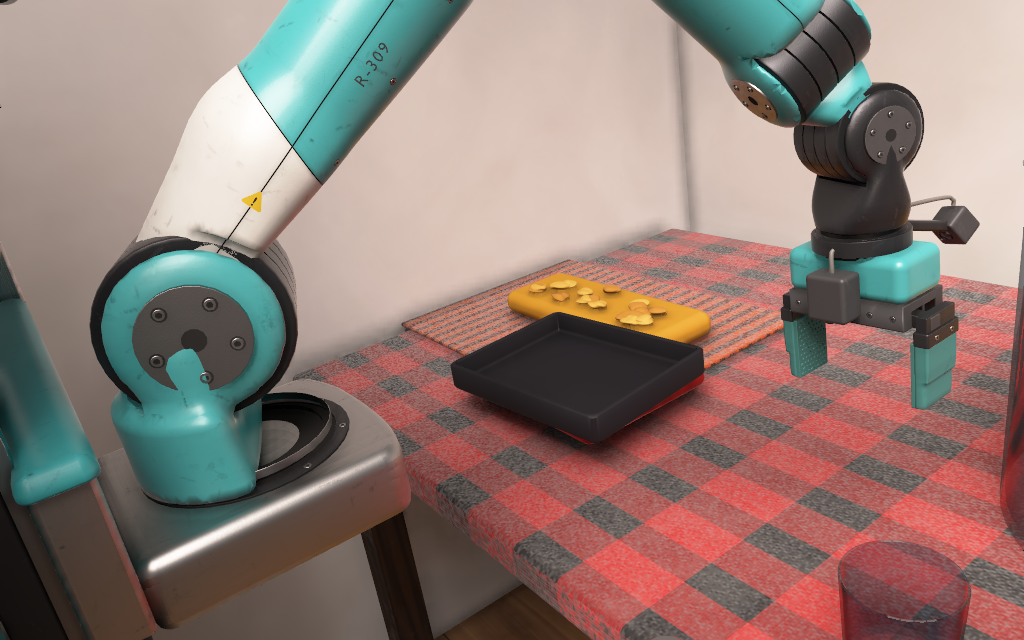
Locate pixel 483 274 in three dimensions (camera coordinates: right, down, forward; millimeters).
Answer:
(-58, -92, 1582)

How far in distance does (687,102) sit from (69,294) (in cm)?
130.7

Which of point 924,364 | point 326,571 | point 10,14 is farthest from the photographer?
point 326,571

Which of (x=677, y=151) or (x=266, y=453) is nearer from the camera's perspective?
(x=266, y=453)

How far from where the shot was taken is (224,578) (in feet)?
1.456

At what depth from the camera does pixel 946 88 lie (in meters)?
1.318

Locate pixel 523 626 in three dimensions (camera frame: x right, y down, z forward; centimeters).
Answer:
(2.5, 67.1, 171.5)

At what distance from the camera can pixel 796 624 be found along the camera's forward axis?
0.680 meters

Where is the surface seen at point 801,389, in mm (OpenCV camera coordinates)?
(388, 93, 1050)

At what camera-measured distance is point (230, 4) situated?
1.197m

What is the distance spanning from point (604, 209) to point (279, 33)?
1348 millimetres

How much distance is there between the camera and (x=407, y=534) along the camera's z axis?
4.774 feet

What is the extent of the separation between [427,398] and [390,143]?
49.0cm

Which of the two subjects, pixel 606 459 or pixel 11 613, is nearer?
pixel 11 613

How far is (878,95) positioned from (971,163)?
0.969 m

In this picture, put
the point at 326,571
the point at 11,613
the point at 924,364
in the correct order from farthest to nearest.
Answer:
the point at 326,571
the point at 924,364
the point at 11,613

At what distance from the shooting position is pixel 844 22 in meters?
0.501

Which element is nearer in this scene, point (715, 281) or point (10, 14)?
point (10, 14)

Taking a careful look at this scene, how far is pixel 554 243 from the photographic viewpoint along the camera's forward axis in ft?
5.482

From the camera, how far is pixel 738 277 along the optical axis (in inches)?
57.78

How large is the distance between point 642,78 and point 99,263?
1.141 m

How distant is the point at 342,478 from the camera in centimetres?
47.7

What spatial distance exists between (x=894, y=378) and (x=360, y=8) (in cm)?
89.1
